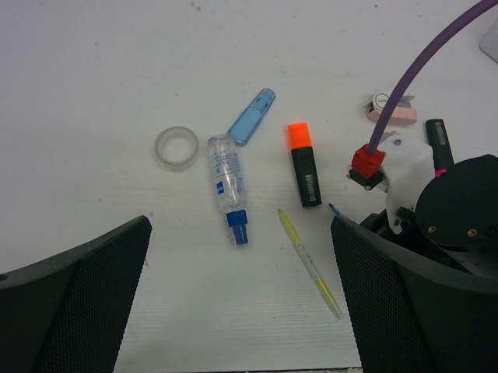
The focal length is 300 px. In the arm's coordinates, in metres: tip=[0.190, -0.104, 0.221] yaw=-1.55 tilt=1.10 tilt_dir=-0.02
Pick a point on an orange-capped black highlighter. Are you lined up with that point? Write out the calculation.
Orange-capped black highlighter: at (303, 165)
Where the gripper would land if lowered straight down: (227, 256)
Error right in the image: about 0.089 m
Error up in the image: about 0.108 m
Image right, in the arm's axes = (cos(yaw), sin(yaw)) = (cos(-1.55), sin(-1.55)) = (0.021, -1.000)
Image up, in the arm's axes = (-sin(yaw), cos(yaw)) = (1.000, 0.021)
Move = error right * image right + error up * image up = 0.089 * (0.021, -1.000) + 0.108 * (1.000, 0.021) = (0.110, -0.087) m
Goal = tip + move = (0.190, -0.104) + (0.110, -0.087) = (0.300, -0.191) m
Distance to move = sqrt(0.110^2 + (-0.087)^2) = 0.140 m
Lined up (within 0.02 m)? 0.140 >= 0.02, so no
